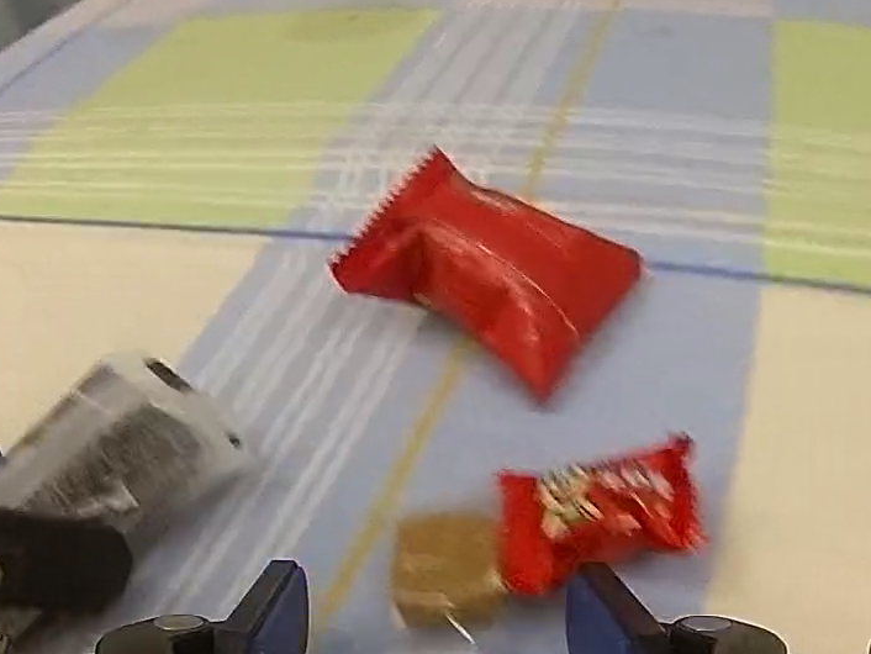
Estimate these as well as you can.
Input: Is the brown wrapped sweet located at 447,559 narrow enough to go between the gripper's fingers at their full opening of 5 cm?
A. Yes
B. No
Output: A
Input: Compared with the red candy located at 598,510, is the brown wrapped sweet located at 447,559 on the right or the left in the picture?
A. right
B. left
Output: B
